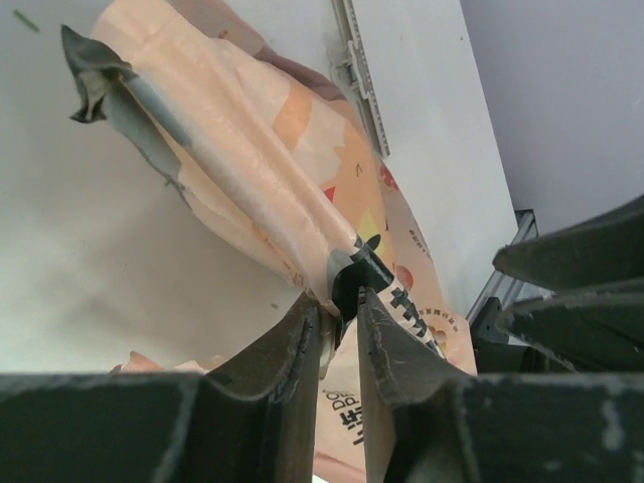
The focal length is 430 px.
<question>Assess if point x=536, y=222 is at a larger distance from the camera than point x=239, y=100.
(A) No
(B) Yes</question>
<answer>B</answer>
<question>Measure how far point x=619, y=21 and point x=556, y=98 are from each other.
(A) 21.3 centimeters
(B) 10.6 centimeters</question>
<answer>B</answer>
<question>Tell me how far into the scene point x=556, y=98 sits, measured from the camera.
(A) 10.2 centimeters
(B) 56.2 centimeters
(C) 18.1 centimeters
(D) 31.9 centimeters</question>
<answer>B</answer>
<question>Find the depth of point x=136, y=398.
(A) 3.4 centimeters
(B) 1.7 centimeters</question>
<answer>A</answer>
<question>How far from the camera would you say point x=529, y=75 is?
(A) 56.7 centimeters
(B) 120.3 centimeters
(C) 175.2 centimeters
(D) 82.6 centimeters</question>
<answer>A</answer>
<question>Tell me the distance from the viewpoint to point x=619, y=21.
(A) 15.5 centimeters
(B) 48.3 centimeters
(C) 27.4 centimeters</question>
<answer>B</answer>
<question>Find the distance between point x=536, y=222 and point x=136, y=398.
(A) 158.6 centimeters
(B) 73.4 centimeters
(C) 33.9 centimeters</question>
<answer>B</answer>
